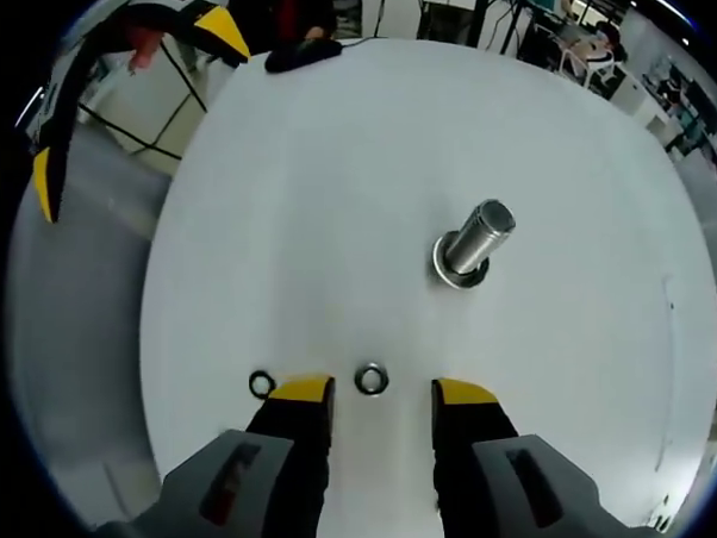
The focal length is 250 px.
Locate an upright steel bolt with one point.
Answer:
(473, 245)

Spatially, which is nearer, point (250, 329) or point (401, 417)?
point (401, 417)

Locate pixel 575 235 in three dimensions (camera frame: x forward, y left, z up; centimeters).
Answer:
(15.5, -18.5, 3.0)

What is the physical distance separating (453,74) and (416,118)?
13.2 centimetres

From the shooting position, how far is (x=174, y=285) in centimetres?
15.6

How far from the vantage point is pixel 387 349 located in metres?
0.14

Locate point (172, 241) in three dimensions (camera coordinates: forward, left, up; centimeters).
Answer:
(16.9, 15.7, 2.4)

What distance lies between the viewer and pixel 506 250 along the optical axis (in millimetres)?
153

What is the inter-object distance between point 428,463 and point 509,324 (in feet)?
0.33

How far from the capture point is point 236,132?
20.7cm

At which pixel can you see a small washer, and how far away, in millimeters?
(372,379), 132 millimeters

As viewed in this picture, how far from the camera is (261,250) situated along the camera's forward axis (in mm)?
161

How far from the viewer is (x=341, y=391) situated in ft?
0.43

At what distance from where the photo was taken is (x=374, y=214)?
0.17 meters

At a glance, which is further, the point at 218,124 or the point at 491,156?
the point at 218,124

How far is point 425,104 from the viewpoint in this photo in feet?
0.68

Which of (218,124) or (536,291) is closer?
(536,291)

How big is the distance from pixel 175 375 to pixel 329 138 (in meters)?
0.22

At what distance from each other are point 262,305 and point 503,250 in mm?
163
